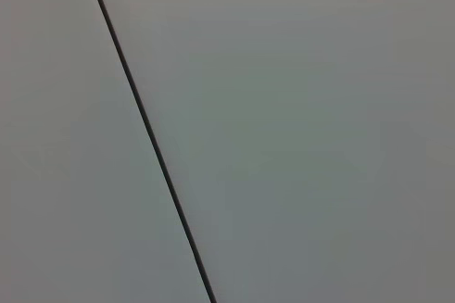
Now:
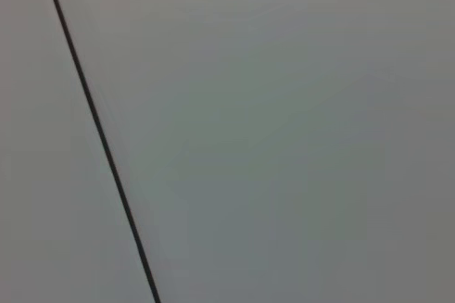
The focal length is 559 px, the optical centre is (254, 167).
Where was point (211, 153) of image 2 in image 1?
[264, 160]
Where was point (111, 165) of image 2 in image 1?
[166, 175]
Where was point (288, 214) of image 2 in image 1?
[343, 219]
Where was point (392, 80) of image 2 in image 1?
[445, 81]
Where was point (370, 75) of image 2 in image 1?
[422, 77]
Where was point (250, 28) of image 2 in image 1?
[299, 35]
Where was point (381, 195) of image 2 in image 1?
[438, 199]
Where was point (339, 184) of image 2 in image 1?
[394, 188]
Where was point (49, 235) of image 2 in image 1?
[109, 245]
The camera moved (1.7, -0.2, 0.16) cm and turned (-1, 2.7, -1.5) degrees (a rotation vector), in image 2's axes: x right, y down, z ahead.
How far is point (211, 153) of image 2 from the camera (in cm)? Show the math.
In image 1: (264, 160)
Lens distortion: small
Without the rotation = (264, 160) rotated by (1, -2.7, 1.5) degrees = (238, 150)
Parallax in x = 238 - 211 = 27 px
Pixels from centre = 238 - 254 = -16 px
Depth = (focal length · move right - pixels from centre · move ahead) / parallax = (559 · 1.7 - (-16) · 0.16) / 27 = (950.3 - (-2.56)) / 27 = 952.86 / 27 = 35.3 cm
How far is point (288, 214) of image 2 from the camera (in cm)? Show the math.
In image 1: (343, 219)
Lens distortion: small
Without the rotation = (343, 219) rotated by (1, -2.7, 1.5) degrees = (315, 211)
Parallax in x = 315 - 288 = 27 px
Pixels from centre = 315 - 254 = 61 px
Depth = (focal length · move right - pixels from centre · move ahead) / parallax = (559 · 1.7 - 61 · 0.16) / 27 = (950.3 - 9.76) / 27 = 940.54 / 27 = 34.8 cm
